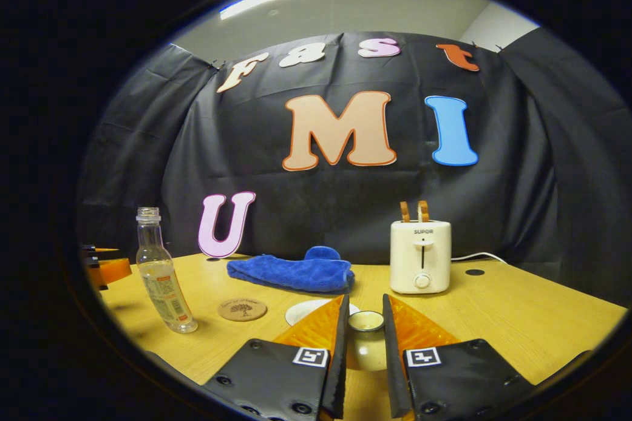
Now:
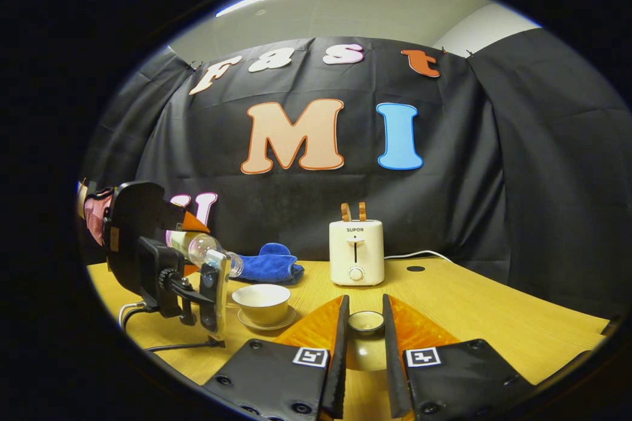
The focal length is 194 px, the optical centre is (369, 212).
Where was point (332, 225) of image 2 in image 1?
[395, 226]
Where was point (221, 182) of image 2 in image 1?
[260, 180]
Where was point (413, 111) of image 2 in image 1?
[462, 104]
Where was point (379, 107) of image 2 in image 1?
[428, 100]
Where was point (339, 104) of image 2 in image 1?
[386, 96]
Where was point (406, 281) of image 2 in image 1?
[470, 286]
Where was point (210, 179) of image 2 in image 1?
[247, 178]
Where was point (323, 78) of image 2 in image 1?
[363, 71]
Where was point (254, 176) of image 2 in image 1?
[297, 174]
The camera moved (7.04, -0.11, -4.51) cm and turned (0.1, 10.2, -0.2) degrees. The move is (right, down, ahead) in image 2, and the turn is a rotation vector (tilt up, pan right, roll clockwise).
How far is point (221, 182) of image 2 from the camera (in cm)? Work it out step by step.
In image 1: (260, 180)
Lens distortion: too large to triangulate
Depth ≈ 60.2 cm
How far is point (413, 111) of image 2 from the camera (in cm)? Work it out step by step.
In image 1: (462, 104)
Lens distortion: too large to triangulate
Depth ≈ 68.1 cm
